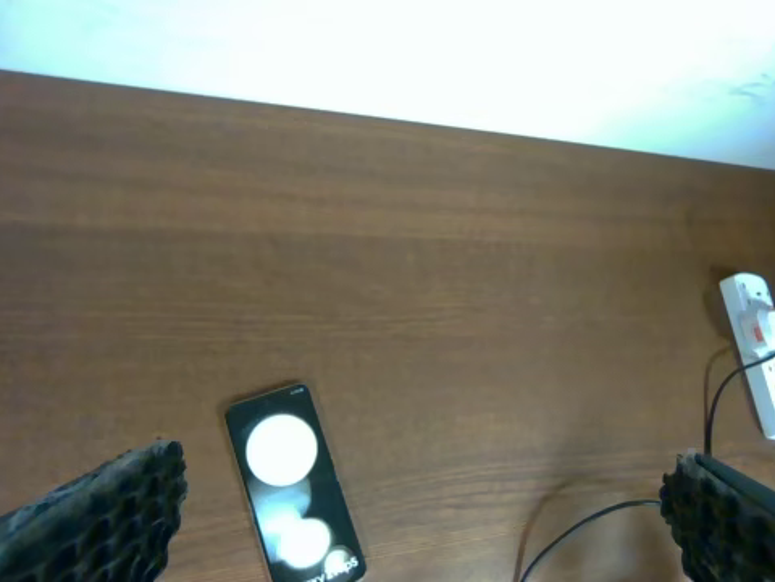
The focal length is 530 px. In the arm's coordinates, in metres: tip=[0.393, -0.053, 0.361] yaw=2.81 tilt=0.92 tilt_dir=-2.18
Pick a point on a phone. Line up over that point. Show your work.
Phone: at (286, 469)
Going straight down, the gripper lands at: (277, 508)
Gap right in the picture: about 0.004 m
Gap up in the picture: about 0.030 m
Picture right, in the arm's axes = (cos(yaw), sin(yaw)) = (cos(2.81), sin(2.81)) = (-0.946, 0.326)
Picture up, in the arm's axes = (-sin(yaw), cos(yaw)) = (-0.326, -0.946)
Move = gap right * picture right + gap up * picture up = 0.004 * (-0.946, 0.326) + 0.030 * (-0.326, -0.946) = (-0.014, -0.027) m
New position = tip + move = (0.393, -0.053) + (-0.014, -0.027) = (0.379, -0.080) m
Distance to move = sqrt((-0.014)^2 + (-0.027)^2) = 0.030 m
Lined up to begin with (within 0.02 m)? 0.030 >= 0.02, so no
